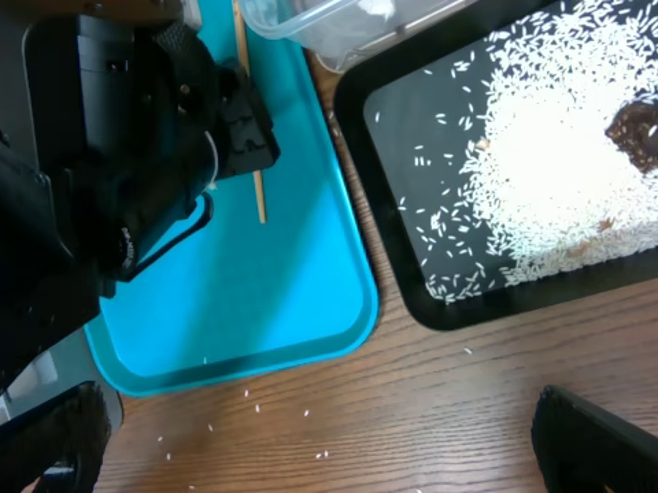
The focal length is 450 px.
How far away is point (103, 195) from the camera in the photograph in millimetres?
174

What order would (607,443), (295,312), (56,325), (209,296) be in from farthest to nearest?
(209,296) → (295,312) → (56,325) → (607,443)

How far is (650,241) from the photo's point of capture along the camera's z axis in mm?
280

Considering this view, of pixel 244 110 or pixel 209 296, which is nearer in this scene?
pixel 244 110

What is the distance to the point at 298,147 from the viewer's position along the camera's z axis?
1.157ft

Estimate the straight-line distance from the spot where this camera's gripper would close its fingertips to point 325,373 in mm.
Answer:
287

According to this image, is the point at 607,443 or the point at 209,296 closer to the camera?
the point at 607,443

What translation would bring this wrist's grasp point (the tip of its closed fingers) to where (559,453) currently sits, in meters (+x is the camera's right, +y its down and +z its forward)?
(0.047, 0.005, -0.009)

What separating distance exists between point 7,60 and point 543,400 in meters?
0.175

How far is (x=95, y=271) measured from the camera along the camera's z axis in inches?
7.20

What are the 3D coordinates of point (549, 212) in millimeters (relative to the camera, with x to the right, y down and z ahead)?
(146, -22, 297)

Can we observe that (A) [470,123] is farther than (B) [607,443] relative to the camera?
Yes

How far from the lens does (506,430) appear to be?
0.329 meters

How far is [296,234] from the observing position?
363 millimetres

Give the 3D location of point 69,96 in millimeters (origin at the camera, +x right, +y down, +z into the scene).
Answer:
(-86, -49, 143)

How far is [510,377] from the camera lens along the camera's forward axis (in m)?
0.323

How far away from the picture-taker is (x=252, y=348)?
15.43 inches

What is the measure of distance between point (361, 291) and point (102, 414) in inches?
10.51

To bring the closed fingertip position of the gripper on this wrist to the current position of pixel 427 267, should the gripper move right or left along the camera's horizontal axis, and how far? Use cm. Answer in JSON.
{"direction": "right", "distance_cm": 7.5}

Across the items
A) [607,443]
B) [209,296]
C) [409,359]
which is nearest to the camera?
[607,443]

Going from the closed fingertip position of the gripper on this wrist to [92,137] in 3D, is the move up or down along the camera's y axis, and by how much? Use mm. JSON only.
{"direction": "up", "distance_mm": 74}

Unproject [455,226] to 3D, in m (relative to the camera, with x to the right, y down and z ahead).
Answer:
(0.090, -0.014, 0.319)

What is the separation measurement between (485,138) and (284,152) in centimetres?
15.2

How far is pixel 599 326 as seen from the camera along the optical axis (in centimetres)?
29.9

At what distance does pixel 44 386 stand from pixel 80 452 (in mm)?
384

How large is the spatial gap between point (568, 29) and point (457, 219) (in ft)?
0.450

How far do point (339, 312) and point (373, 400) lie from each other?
7.7 centimetres
